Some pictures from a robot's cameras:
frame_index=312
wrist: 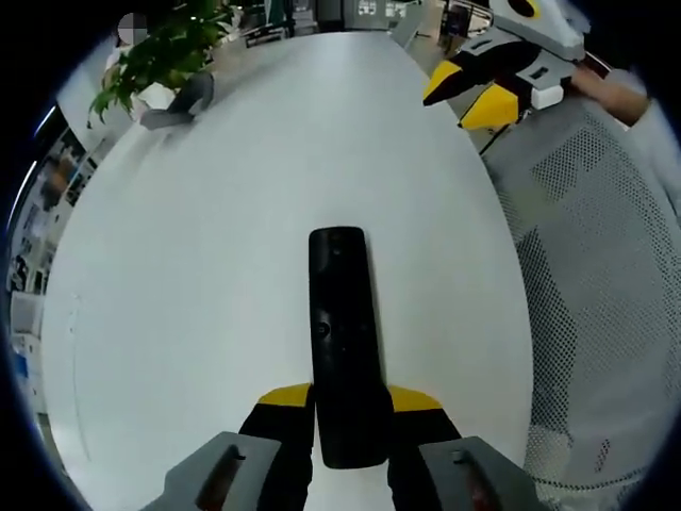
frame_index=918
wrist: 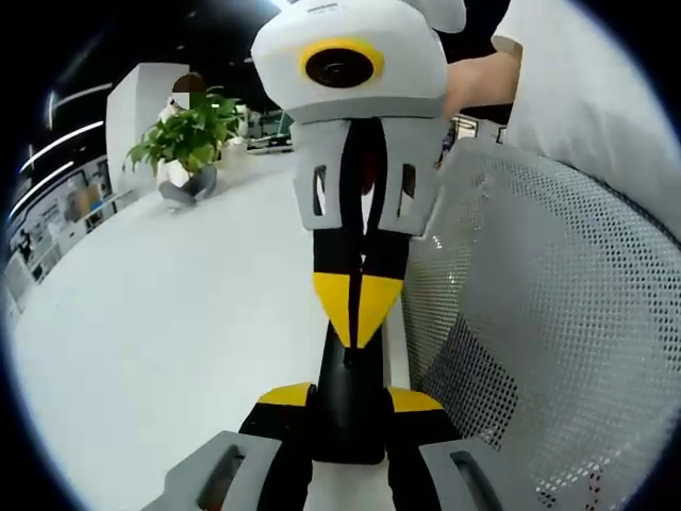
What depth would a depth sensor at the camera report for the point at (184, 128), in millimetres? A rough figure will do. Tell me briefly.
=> Maybe 362 millimetres.
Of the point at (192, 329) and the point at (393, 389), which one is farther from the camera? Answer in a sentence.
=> That's the point at (192, 329).
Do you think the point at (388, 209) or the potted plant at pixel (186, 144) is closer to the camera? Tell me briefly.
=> The point at (388, 209).
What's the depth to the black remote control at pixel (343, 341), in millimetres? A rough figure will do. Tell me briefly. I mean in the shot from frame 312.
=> 111 millimetres from the camera.
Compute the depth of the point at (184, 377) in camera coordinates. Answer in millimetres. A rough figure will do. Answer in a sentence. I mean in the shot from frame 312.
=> That's 125 millimetres.
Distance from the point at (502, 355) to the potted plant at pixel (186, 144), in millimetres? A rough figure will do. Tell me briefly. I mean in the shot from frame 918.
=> approx 719 millimetres
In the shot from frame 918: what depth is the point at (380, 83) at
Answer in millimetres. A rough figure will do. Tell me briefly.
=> 65 millimetres, roughly.
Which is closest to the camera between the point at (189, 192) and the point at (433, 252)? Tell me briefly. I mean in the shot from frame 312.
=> Going with the point at (433, 252).
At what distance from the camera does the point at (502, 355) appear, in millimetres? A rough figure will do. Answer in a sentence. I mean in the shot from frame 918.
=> It's 117 millimetres away.
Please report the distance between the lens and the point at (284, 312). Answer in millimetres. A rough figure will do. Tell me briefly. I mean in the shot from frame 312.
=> Looks like 144 millimetres.
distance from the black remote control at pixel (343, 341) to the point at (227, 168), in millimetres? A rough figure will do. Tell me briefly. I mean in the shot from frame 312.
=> Approximately 220 millimetres.
